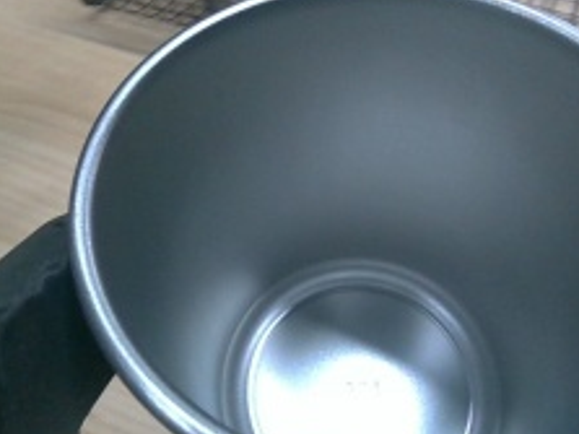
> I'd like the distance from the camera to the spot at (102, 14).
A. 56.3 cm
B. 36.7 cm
B
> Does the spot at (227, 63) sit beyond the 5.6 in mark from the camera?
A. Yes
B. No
B
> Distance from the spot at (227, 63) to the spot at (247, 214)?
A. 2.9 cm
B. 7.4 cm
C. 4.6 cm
A
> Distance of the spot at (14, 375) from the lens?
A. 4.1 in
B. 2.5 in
B
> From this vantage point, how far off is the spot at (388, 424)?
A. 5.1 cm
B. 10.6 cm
B
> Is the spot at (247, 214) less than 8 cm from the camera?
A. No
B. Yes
A
